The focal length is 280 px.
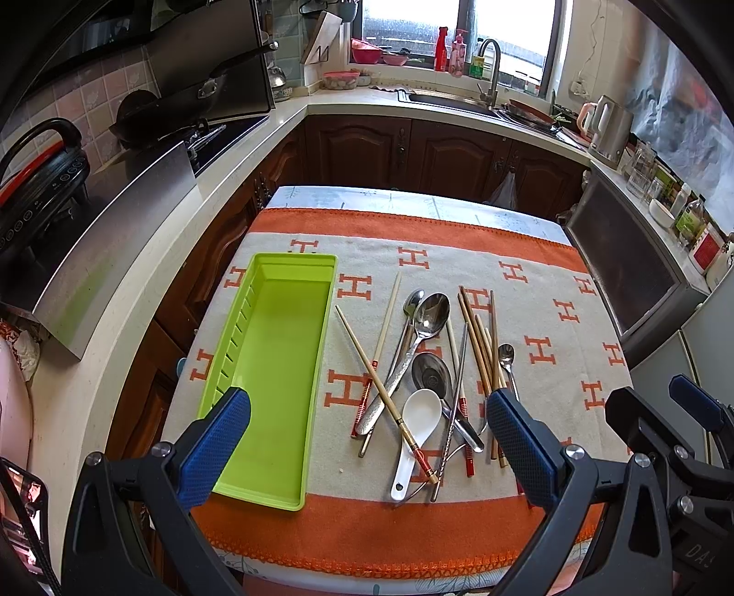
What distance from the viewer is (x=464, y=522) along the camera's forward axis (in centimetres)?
21.4

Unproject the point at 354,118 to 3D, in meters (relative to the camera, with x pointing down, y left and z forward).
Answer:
(-0.636, 0.036, 0.781)

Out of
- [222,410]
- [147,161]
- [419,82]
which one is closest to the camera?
[222,410]

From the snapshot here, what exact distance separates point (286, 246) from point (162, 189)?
22.9cm

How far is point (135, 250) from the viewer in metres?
0.280

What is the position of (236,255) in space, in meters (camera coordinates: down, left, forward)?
(-0.090, 0.213, 0.426)

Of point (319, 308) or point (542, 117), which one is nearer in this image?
point (319, 308)

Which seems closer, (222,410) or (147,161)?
(222,410)

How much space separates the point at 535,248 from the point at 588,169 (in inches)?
29.71

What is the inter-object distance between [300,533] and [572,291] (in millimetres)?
546

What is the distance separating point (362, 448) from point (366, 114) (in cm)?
92.7

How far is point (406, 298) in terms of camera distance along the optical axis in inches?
15.09

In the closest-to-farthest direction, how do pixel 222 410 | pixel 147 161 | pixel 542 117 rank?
pixel 222 410 → pixel 147 161 → pixel 542 117

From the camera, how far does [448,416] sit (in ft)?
0.932

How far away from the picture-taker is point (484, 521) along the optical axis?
213 millimetres

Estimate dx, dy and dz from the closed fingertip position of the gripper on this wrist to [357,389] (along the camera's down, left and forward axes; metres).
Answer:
(0.053, 0.009, 0.174)

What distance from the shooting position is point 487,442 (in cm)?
26.7

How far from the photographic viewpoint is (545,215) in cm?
97.2

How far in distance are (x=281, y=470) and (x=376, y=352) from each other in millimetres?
172

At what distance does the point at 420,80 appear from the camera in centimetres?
102.4

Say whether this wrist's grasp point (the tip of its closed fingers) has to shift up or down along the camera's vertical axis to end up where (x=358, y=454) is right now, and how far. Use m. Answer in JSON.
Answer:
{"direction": "down", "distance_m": 0.111}

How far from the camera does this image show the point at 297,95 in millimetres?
833

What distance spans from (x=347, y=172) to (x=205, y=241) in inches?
27.49

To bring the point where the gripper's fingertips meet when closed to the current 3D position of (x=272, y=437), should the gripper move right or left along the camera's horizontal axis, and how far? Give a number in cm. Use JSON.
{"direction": "left", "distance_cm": 9.8}

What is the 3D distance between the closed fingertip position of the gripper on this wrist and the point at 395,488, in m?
0.157

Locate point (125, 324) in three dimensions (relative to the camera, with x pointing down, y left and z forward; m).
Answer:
(0.016, 0.264, 0.226)

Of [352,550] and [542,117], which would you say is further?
[542,117]
